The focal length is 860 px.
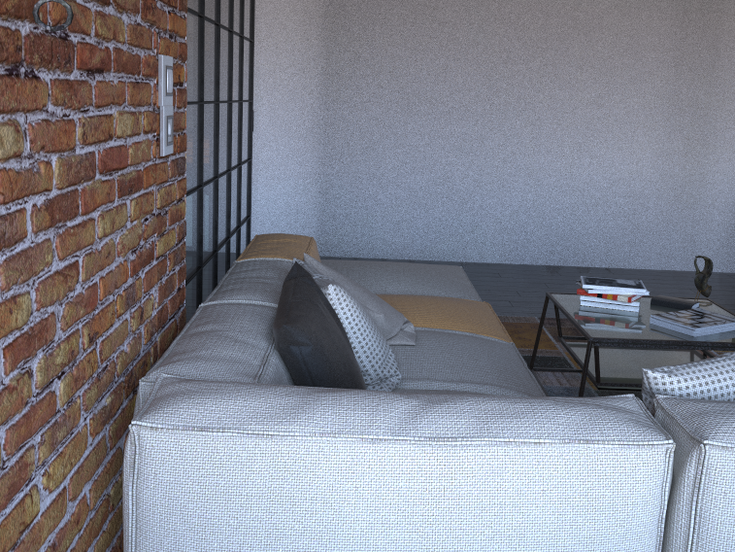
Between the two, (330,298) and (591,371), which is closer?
(330,298)

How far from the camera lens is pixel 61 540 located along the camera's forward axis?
5.28ft

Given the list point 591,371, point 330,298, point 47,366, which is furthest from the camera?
point 591,371

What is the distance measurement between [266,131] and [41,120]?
526 cm

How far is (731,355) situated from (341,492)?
39.0 inches

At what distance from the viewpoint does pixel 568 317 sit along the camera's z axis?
138 inches

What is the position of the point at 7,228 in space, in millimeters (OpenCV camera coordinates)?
(-536, -70, 1291)

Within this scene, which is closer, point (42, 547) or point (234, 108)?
point (42, 547)

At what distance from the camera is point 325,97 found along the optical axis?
6544mm

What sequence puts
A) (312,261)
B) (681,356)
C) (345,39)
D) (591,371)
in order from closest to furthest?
1. (312,261)
2. (591,371)
3. (681,356)
4. (345,39)

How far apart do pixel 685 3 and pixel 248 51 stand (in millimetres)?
3394

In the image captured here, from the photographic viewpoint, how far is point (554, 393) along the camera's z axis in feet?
12.4

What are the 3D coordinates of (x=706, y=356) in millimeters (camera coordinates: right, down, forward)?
(1588, 375, 4013)

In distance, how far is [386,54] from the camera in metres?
6.48

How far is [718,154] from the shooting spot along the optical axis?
262 inches

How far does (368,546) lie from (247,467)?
0.26 metres

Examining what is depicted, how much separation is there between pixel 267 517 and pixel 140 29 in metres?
1.14

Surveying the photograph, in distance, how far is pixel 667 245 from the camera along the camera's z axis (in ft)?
22.3

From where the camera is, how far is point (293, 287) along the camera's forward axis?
7.87 feet

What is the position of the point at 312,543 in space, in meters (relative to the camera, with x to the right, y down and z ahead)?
(-0.10, 0.49, 1.59)

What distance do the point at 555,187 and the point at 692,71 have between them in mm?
1354

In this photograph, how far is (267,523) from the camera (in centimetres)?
159

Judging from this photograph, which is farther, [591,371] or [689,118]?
[689,118]
